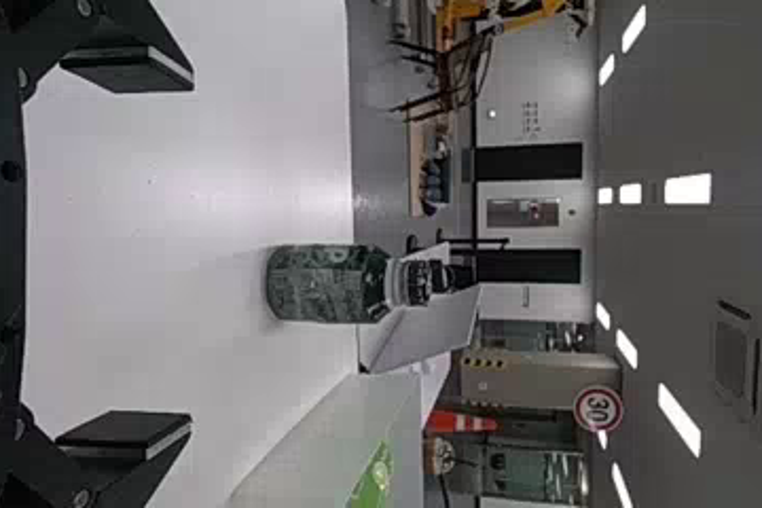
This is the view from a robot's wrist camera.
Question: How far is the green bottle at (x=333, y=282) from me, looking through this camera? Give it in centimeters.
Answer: 36.1

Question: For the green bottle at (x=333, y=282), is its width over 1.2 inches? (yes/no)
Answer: Yes

